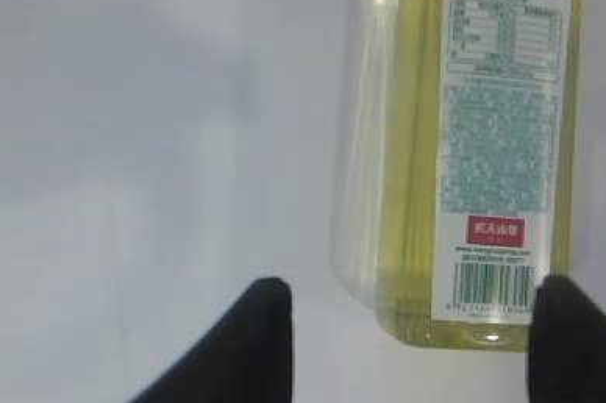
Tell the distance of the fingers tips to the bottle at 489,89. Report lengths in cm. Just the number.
13.0

